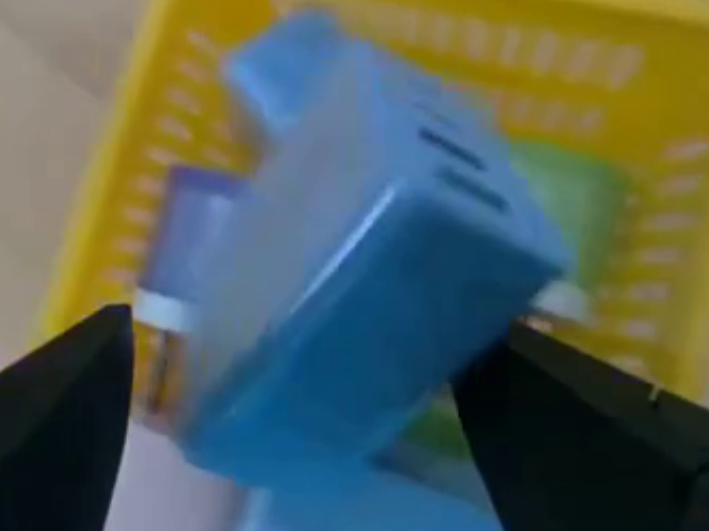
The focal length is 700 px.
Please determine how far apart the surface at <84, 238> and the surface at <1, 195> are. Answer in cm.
8.8 cm.

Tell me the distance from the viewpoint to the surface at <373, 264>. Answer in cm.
7.7 cm.

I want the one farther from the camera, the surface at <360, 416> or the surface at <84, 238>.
The surface at <84, 238>.

